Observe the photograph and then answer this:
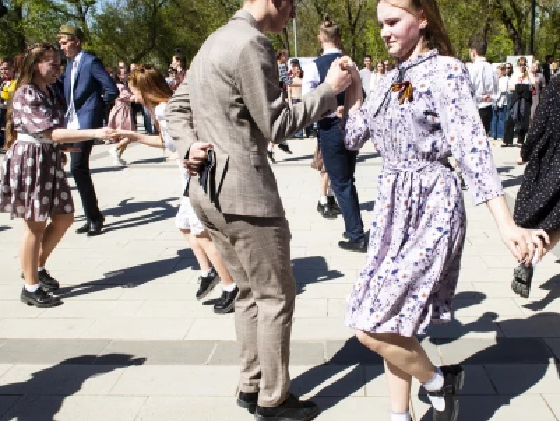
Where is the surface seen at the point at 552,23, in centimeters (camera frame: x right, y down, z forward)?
(801, -551, 1777)

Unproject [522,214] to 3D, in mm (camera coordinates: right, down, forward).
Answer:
(1689, 29, 4204)

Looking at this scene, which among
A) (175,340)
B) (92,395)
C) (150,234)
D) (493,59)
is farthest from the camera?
(493,59)

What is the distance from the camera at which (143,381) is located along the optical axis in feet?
11.1

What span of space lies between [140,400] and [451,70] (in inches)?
85.7

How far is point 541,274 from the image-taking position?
194 inches

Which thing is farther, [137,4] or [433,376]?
[137,4]

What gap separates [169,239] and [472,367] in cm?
377

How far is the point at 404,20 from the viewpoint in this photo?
2.35m

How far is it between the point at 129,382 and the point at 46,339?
0.91 m

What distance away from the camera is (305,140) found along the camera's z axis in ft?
50.6

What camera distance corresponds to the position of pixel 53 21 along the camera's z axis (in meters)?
29.6

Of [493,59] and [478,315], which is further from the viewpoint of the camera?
[493,59]

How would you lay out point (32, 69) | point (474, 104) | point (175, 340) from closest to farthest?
point (474, 104) → point (175, 340) → point (32, 69)

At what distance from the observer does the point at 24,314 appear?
4.46 metres

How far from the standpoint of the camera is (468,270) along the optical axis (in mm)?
5026

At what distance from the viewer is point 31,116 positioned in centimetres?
452

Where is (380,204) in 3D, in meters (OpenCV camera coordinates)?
(0.41, -0.02, 2.49)

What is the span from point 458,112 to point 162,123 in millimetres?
2673

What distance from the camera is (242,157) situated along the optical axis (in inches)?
98.7

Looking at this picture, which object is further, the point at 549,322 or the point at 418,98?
the point at 549,322

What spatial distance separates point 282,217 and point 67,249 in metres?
4.04

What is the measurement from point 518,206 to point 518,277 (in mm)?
513
